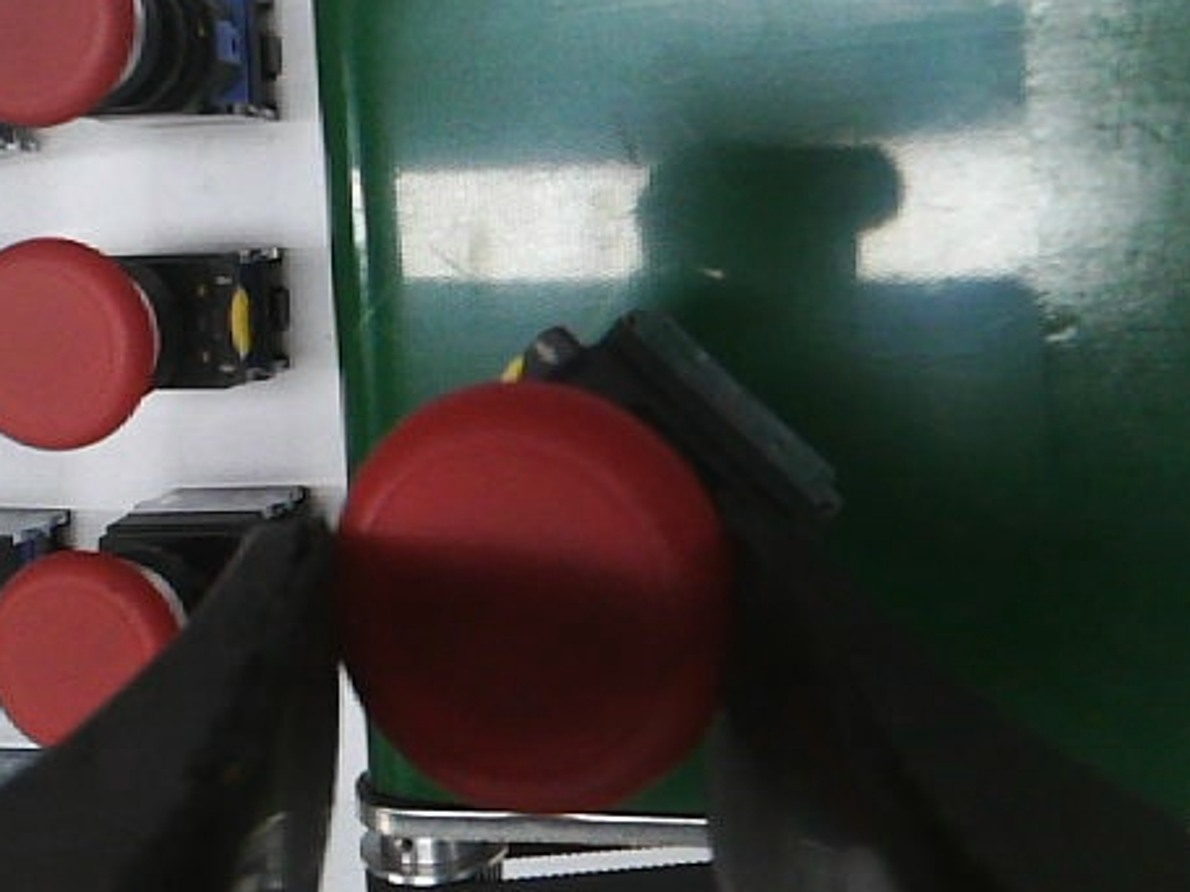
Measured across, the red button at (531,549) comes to 4 centimetres.
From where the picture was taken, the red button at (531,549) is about 11 centimetres away.
